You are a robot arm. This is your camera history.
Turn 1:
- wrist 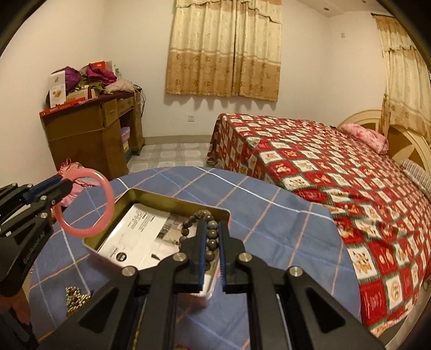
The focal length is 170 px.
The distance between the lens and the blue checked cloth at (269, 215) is 0.31 metres.
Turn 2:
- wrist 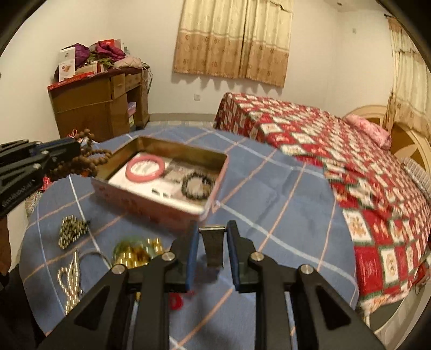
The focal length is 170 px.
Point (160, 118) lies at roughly 2.12 metres from the camera.
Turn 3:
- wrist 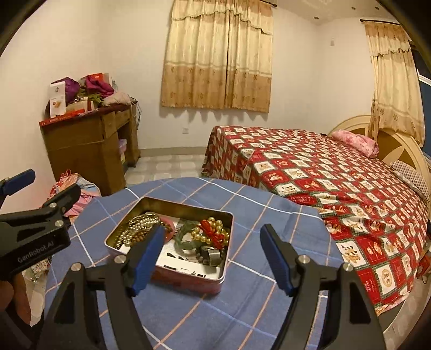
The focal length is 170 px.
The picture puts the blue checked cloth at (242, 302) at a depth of 0.20 metres.
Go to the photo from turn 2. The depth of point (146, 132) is 0.41 metres.
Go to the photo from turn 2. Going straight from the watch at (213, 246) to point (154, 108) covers 2.33 metres.
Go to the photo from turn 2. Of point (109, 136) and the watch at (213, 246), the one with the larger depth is point (109, 136).
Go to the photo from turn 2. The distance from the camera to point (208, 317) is 0.13 metres.
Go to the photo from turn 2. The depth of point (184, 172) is 0.31 metres.
